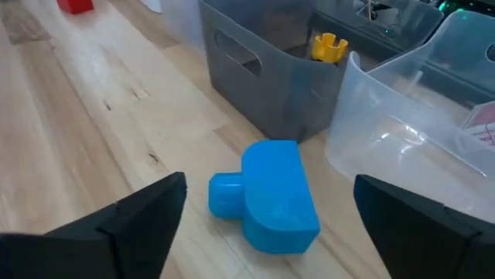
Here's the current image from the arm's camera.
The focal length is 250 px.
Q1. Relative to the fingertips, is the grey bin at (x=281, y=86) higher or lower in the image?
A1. higher

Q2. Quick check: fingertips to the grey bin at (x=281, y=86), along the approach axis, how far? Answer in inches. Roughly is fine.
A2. 3 in

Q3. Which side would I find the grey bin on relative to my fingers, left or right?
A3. right

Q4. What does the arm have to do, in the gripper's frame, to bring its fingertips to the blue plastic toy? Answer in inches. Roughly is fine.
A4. left 0 in, then down 1 in, then forward 1 in

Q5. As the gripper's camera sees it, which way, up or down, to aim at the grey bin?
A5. up

